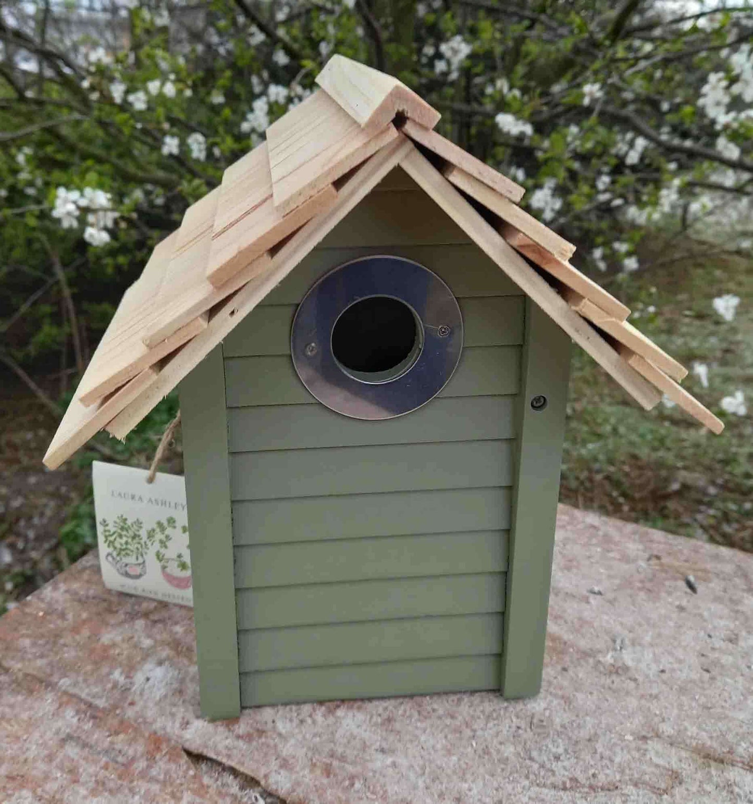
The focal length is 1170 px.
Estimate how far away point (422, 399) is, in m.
0.427
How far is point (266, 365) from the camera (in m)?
0.416
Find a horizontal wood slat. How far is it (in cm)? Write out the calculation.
Location: (291, 387)
Edge pixels: (225, 385), (520, 371)
Span in pixels = sqrt((520 - 225)**2 + (385 - 371)**2) = 295 px
Actual span ~ 10.6 cm
Distance from the camera = focal length * actual span / span in pixels = 1170 * 10.6 / 295 = 42.0 cm
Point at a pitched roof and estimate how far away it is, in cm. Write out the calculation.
Location: (300, 220)
Edge pixels: (126, 292), (570, 244)
Span in pixels = sqrt((570 - 126)**2 + (292 - 244)**2) = 447 px
Actual span ~ 14.4 cm
Distance from the camera = focal length * actual span / span in pixels = 1170 * 14.4 / 447 = 37.7 cm
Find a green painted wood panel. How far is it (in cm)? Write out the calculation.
Location: (535, 504)
Edge pixels: (520, 697), (545, 314)
Span in pixels = sqrt((545 - 520)**2 + (697 - 314)**2) = 384 px
Actual span ~ 14.7 cm
Distance from the camera = focal length * actual span / span in pixels = 1170 * 14.7 / 384 = 44.8 cm
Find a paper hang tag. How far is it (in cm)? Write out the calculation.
Location: (143, 533)
Edge pixels: (116, 464), (171, 602)
Span in pixels = sqrt((171 - 116)**2 + (602 - 464)**2) = 149 px
Actual span ~ 6.7 cm
Distance from the camera = focal length * actual span / span in pixels = 1170 * 6.7 / 149 = 52.6 cm
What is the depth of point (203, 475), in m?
0.426
